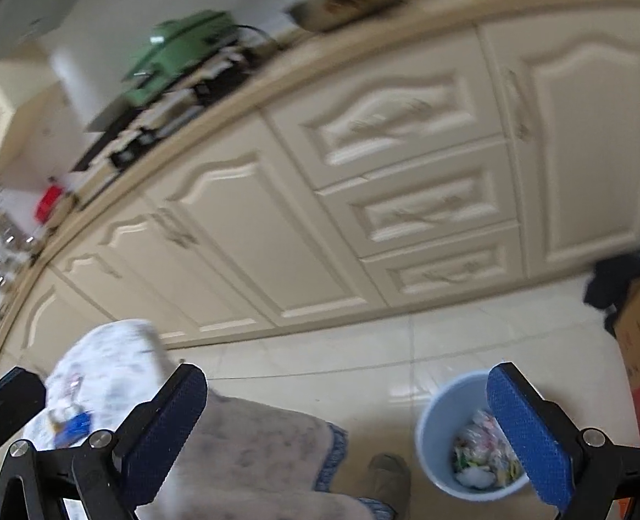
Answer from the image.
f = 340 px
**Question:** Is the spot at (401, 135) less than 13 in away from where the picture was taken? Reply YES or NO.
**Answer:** NO

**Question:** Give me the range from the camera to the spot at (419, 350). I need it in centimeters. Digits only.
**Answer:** 96.7

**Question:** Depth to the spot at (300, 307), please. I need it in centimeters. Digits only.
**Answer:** 108.1

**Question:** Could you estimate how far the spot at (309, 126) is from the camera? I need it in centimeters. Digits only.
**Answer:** 60.7

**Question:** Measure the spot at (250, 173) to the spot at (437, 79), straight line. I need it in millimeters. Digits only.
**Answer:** 425

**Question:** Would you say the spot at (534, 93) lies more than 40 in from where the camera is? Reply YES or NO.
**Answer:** NO

